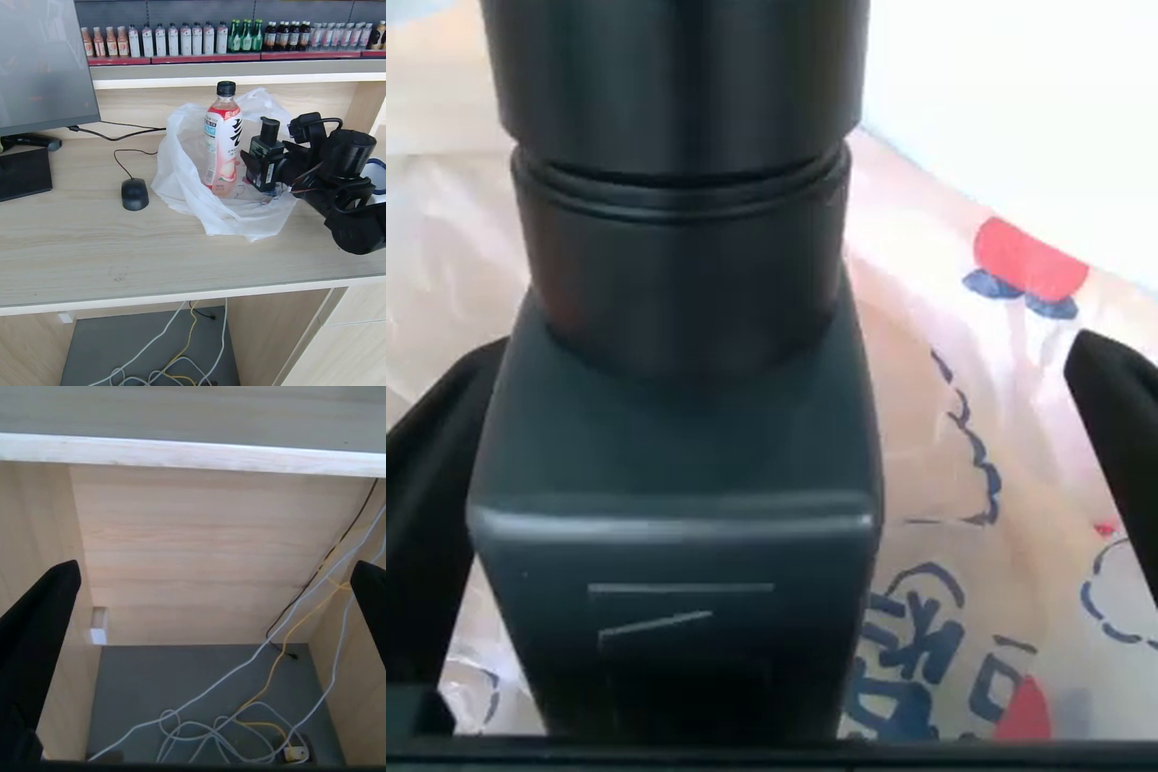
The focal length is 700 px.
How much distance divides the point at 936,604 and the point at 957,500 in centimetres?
2.9

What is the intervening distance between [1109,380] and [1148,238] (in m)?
0.050

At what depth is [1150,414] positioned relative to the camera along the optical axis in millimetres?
101

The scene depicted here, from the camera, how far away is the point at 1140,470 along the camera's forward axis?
102 mm

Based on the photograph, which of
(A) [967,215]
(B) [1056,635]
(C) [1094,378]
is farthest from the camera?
(A) [967,215]

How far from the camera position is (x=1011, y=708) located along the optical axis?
13.5 cm

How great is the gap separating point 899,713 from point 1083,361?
0.082 m

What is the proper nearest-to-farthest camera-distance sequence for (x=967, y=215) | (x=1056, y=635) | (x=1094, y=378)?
(x=1094, y=378) → (x=1056, y=635) → (x=967, y=215)

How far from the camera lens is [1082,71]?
0.130 m

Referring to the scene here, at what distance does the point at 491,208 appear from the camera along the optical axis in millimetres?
250

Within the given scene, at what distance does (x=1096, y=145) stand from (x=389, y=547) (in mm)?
139

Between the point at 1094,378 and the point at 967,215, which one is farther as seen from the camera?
the point at 967,215

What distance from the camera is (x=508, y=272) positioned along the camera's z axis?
243 mm

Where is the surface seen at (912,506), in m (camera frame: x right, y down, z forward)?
(0.036, 0.031, 0.181)

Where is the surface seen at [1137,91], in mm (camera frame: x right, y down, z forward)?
(66, -53, 128)

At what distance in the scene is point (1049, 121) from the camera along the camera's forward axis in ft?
0.458

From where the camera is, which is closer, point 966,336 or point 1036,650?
point 1036,650

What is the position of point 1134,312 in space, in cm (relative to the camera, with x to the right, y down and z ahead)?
(8.0, -1.6, 15.7)

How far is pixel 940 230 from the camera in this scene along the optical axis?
0.570 ft

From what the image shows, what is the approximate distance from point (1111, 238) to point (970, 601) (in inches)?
3.32

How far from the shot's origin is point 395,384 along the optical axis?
0.207 m

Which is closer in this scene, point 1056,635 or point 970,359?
point 1056,635

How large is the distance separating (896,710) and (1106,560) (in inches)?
2.07
